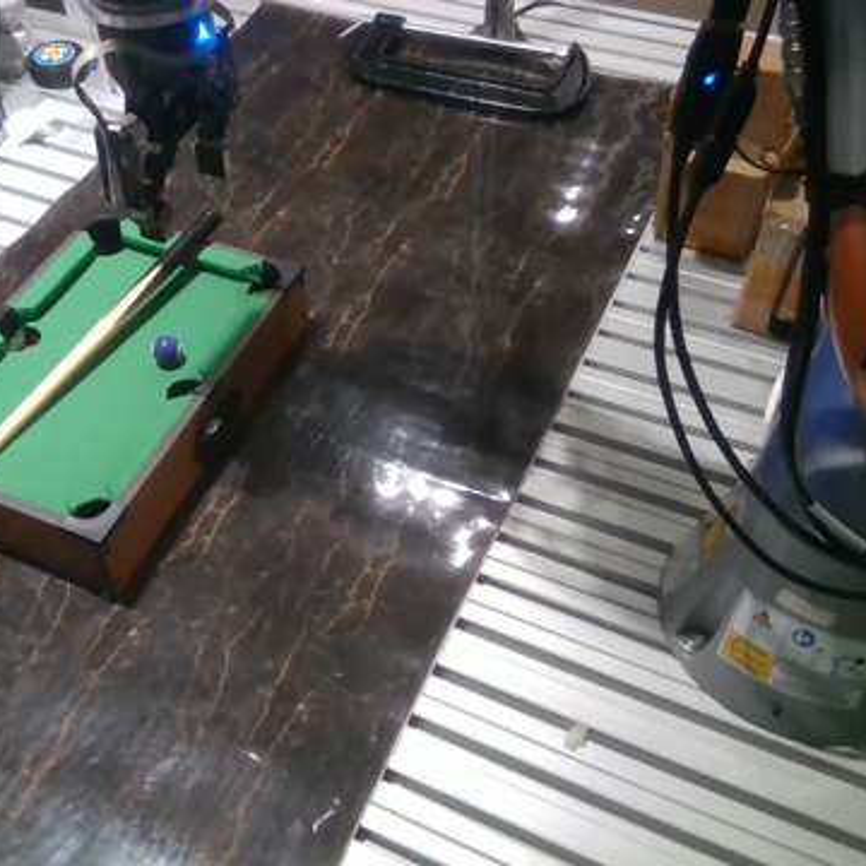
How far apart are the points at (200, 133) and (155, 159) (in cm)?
8.9
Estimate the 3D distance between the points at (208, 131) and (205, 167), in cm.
3.4
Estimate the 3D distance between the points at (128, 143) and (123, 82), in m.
0.04
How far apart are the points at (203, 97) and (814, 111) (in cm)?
42.0
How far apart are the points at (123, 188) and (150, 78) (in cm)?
7.8
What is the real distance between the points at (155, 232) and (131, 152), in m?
0.08
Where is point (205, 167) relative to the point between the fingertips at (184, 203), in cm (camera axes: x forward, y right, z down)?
2.4, 1.4, -3.3
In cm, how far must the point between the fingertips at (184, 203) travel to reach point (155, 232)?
5.0
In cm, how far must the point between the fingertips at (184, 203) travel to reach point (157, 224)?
5.1
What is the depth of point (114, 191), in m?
0.76
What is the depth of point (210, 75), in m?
0.82
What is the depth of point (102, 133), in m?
0.73
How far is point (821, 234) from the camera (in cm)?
51.7
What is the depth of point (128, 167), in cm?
73.4
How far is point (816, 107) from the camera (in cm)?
50.7
